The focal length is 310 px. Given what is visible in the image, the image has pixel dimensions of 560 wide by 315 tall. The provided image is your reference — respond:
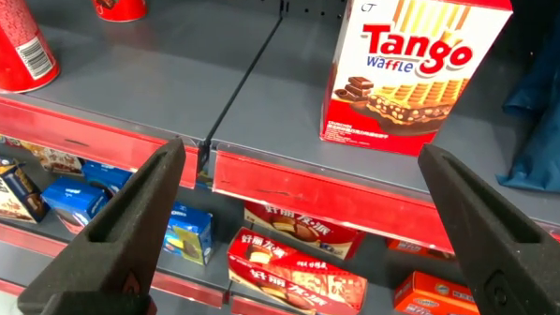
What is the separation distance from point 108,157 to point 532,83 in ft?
1.56

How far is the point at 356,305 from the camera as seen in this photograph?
489 mm

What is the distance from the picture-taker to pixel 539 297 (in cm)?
6.4

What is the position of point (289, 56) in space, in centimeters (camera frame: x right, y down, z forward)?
(1.3, -13.2, 40.5)

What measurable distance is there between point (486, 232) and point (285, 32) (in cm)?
42.3

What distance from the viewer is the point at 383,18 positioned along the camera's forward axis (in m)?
0.21

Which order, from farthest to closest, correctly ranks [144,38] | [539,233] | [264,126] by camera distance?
[144,38], [264,126], [539,233]

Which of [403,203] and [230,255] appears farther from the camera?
[230,255]

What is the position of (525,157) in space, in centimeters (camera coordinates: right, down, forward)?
(22.7, 0.0, 28.0)

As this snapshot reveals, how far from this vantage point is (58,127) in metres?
0.31

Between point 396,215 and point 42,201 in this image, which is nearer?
point 396,215

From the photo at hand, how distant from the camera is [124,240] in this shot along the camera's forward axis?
75 millimetres

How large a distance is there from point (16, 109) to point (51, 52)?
0.07 metres

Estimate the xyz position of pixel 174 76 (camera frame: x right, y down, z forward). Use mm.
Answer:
(-122, -94, 357)

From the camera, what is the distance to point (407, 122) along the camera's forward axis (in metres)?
0.27

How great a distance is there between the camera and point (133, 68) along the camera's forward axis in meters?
0.36

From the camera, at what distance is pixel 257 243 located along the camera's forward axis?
54.7 centimetres

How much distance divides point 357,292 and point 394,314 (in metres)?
0.15

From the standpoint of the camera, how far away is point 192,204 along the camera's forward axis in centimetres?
70.5

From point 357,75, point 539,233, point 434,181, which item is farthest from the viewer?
point 357,75

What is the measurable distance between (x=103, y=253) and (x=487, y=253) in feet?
0.32

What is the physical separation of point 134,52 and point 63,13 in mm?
153

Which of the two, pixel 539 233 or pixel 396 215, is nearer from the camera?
pixel 539 233
